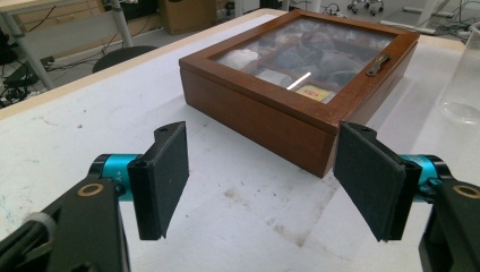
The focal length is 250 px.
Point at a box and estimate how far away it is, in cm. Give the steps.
Location: (189, 15)
Edge pixels: (162, 17), (216, 17)
Span in the image = 216 - 162 = 54 px
Actual span ≈ 55.5 cm
Distance = focal length * actual span / span in the image = 250 * 55.5 / 54 = 256.9 cm
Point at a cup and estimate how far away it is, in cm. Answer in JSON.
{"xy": [459, 102], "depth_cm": 27.0}
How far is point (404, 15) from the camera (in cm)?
264.8
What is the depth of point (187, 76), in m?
0.284
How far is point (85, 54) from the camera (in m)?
2.185
